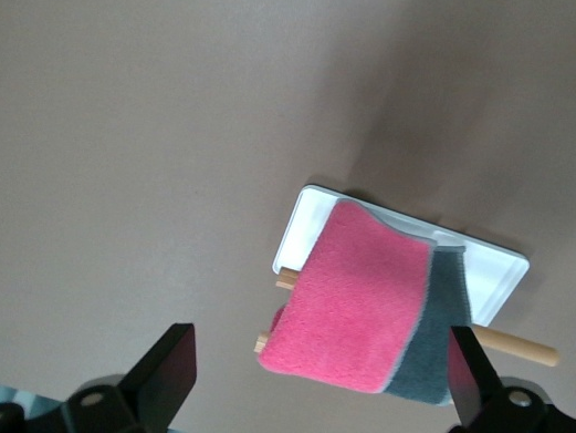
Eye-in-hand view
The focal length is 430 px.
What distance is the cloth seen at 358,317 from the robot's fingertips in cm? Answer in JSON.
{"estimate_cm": 15.7}
